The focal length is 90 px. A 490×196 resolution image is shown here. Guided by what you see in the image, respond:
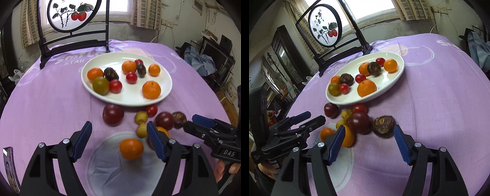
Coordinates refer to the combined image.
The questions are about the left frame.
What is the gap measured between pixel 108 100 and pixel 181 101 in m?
0.206

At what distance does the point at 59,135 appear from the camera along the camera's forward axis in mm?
148

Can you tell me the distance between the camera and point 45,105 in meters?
0.187

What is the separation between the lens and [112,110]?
0.155m

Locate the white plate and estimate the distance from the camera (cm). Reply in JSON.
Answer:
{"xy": [166, 78], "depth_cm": 24.7}

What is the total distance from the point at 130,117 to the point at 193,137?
16.5 cm

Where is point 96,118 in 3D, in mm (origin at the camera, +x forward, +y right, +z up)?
(181, -45, -39)

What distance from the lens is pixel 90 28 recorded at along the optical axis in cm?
75.2

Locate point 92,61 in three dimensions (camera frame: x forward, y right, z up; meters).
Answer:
(0.276, -0.086, 0.121)

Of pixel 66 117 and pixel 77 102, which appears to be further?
pixel 77 102

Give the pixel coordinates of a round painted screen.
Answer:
(74, 14)

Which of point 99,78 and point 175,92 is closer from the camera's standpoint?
point 99,78

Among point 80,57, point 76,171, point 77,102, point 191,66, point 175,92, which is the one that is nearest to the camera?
point 76,171

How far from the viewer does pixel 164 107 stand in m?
0.210

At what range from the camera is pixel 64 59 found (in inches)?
13.63

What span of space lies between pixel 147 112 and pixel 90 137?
12.2 cm

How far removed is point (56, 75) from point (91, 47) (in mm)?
224

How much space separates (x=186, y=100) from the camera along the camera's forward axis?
22.3 centimetres
